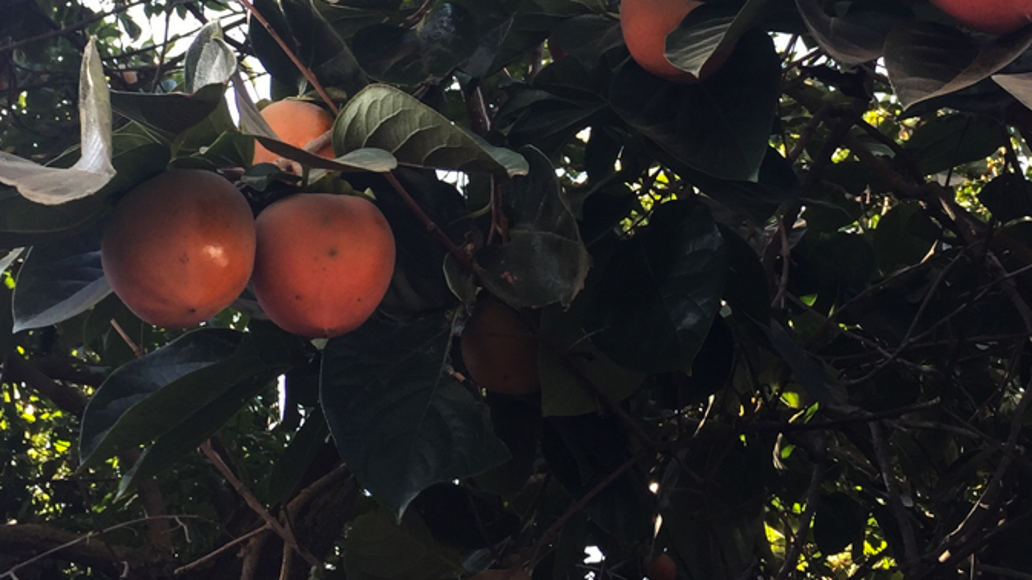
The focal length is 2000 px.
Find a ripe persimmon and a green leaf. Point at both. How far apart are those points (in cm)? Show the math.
Ripe persimmon: pixel (178, 247), depth ≈ 91.2 cm
Green leaf: pixel (404, 407), depth ≈ 106.3 cm
Gap across the image ≈ 13.8 cm
Depth gap = 106.3 − 91.2 = 15.1 cm
Distance = √(gap across the image² + depth gap²) = √(13.8² + 15.1²) = 20.5 cm
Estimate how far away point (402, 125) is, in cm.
95.0
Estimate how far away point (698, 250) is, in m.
1.148
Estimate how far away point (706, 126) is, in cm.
104.8
